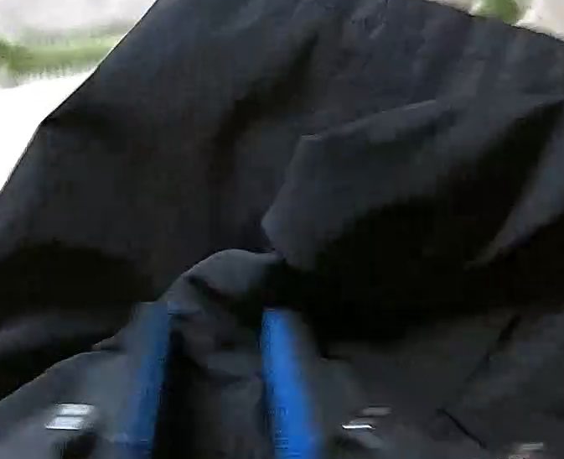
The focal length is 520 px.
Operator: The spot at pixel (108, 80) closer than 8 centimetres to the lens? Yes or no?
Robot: no
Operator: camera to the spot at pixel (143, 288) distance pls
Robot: roughly 13.6 centimetres
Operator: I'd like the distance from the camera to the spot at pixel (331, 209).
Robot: roughly 12.3 centimetres
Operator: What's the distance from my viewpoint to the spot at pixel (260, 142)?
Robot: roughly 15.4 centimetres
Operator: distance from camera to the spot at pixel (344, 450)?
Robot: roughly 7.2 centimetres
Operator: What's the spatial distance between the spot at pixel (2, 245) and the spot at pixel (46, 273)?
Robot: roughly 1.5 centimetres
